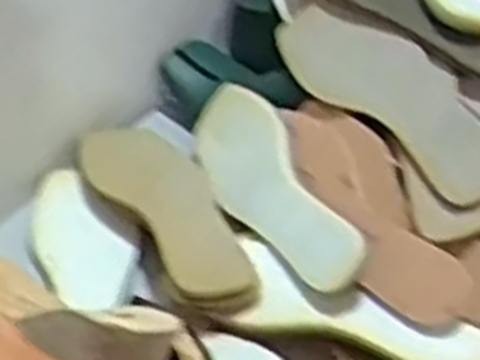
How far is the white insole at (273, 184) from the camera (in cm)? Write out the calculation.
Edges: (209, 98), (339, 292)
True size ≈ 18.5 cm
Size in pixels = √((339 - 209)² + (292 - 98)²) = 234 px
Focal length ≈ 1020 px
Distance = focal length · true size / size in pixels = 1020 · 18.5 / 234 = 80.6 cm
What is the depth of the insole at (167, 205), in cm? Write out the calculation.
Edges: (100, 130), (246, 305)
True size ≈ 18.1 cm
Size in pixels = √((246 - 100)² + (305 - 130)²) = 228 px
Distance = focal length · true size / size in pixels = 1020 · 18.1 / 228 = 81.0 cm
